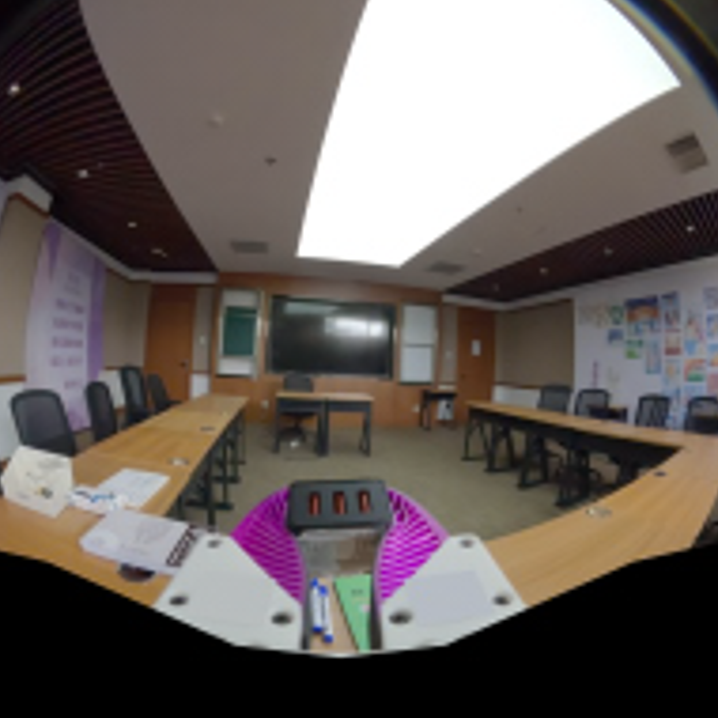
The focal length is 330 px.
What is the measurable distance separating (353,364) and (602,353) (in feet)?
14.448

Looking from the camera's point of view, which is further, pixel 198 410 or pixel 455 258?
pixel 455 258

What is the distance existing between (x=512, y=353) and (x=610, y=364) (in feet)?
8.917

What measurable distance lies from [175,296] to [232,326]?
1.246 meters

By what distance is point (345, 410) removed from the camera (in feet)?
13.424

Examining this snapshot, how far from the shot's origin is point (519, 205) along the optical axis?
255.9 cm

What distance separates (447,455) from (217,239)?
4175mm

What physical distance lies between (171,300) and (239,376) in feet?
6.237

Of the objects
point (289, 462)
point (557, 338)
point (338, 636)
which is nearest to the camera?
point (338, 636)

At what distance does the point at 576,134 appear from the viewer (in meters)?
1.247

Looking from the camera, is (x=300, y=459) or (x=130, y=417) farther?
(x=300, y=459)

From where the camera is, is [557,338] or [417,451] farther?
[557,338]

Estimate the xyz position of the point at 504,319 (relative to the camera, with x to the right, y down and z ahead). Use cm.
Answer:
(328.6, -88.6, 692.3)

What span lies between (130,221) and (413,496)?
13.712ft

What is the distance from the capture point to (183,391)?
531.0cm

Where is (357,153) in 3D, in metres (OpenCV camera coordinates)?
(0.006, -1.387, 1.921)

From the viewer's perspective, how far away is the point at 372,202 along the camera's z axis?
270.9 cm

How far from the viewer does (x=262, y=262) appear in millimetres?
4913

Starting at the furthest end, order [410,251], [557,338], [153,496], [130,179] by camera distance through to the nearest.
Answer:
[557,338], [410,251], [130,179], [153,496]

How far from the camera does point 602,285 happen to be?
13.449 ft

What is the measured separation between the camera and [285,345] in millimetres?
5758

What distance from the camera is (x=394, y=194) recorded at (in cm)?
253.3

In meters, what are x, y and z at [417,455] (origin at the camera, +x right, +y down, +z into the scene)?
(0.799, 1.294, 4.293)
